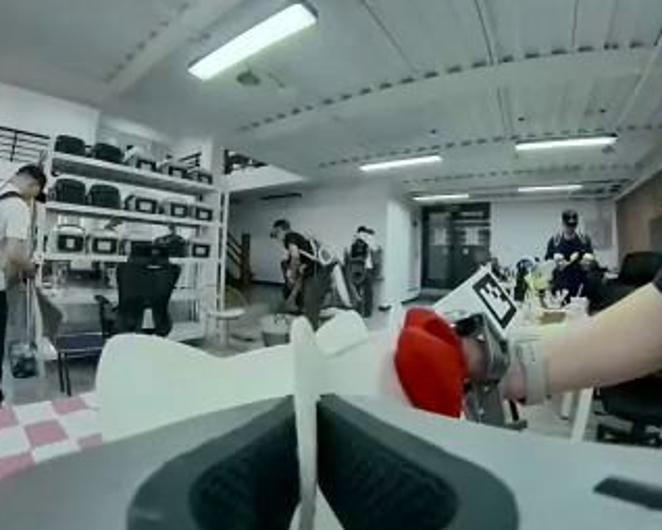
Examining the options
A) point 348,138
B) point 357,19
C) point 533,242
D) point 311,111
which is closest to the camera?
point 357,19

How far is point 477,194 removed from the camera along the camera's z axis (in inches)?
199.59

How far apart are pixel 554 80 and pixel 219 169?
12.849 feet

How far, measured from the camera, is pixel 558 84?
250.3cm

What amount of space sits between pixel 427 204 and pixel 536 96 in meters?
2.635

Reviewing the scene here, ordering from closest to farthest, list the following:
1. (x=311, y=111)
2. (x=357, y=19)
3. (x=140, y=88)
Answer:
1. (x=357, y=19)
2. (x=140, y=88)
3. (x=311, y=111)

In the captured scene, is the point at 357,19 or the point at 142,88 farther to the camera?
the point at 142,88

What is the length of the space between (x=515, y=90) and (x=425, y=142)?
66.75 inches

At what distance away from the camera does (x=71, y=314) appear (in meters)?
2.179

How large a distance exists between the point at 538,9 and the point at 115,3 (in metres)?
3.021

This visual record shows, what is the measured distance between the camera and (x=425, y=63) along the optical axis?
2490 mm

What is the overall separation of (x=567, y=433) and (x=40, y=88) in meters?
5.183

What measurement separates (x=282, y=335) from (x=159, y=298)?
129.5 cm

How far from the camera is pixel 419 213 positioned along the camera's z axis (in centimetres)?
530.8

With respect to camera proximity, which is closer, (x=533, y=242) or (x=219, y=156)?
(x=219, y=156)

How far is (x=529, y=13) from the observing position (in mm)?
1668

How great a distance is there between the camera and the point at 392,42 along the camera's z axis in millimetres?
2224

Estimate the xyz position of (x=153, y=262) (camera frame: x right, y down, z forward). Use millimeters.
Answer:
(-1313, -2, 2118)

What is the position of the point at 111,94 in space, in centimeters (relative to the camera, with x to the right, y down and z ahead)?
(-222.2, -172.7, 249.3)

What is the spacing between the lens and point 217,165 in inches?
151.23

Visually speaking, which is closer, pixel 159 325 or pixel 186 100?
pixel 159 325

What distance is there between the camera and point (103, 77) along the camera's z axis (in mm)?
2416

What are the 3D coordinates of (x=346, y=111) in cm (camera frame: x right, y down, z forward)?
(19.3, -172.3, 328.5)
